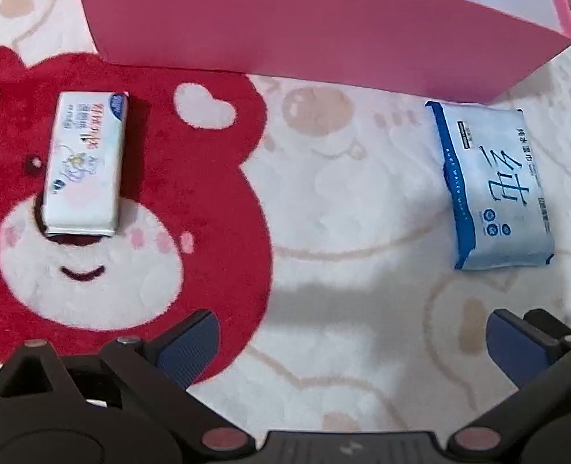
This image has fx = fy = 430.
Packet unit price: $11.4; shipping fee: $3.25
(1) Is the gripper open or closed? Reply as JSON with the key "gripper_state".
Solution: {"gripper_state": "open"}
(2) distance camera the surface at (383,279)
Answer in m. Answer in JSON.
Solution: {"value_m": 0.253}
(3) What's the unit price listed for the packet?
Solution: The packet's unit price is $11.4.
(4) If I'm looking through this camera, how far away is the surface at (150,225) (m)? Answer in JSON.
Solution: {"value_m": 0.236}
(5) Estimate the camera's range to the box seen at (320,25). Answer in m. Answer in JSON.
Solution: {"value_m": 0.213}
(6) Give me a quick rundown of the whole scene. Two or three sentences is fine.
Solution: A patterned red and cream cloth covers the surface, with a small white box-like item on the left and a blue and white packet on the right. Part of a pink container shows along the top edge. The gripper's two fingers come in from the bottom corners, with nothing held between them.
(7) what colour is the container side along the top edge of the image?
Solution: Pink
